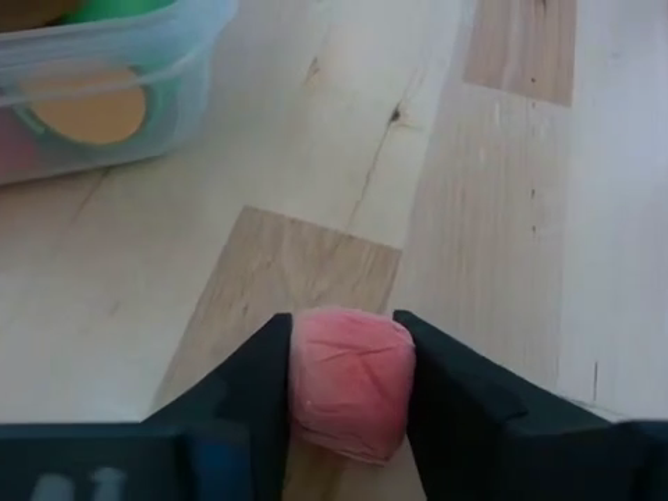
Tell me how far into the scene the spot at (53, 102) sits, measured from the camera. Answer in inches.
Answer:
3.5
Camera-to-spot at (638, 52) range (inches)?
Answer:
7.0
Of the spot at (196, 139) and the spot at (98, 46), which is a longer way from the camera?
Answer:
spot at (196, 139)
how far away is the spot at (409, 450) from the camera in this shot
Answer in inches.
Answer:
4.0
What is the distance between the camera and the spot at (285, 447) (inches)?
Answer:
3.4
